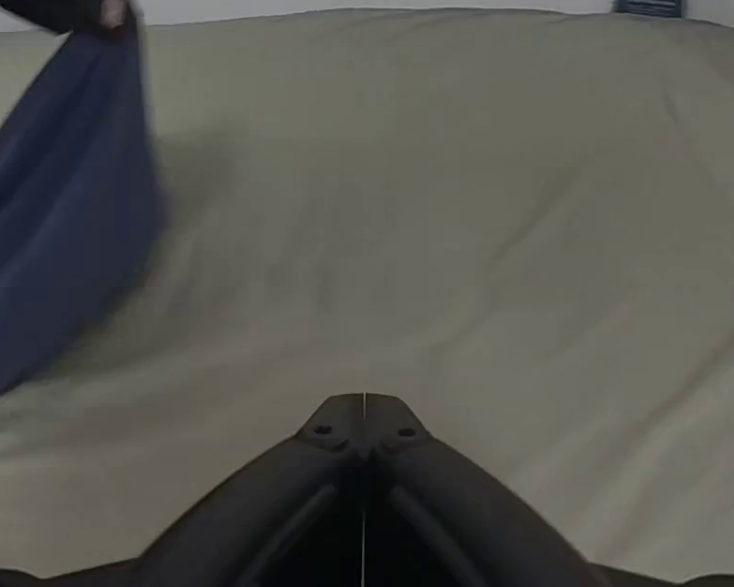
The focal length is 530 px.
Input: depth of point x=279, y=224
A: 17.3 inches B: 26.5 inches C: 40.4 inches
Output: A: 17.3 inches
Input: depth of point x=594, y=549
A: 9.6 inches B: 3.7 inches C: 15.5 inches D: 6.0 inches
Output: A: 9.6 inches
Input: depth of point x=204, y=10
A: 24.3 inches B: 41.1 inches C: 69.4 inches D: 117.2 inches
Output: B: 41.1 inches
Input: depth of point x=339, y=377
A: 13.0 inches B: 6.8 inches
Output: A: 13.0 inches
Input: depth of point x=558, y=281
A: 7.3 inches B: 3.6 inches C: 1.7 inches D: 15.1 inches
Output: D: 15.1 inches
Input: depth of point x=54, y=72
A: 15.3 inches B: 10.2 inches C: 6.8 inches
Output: B: 10.2 inches
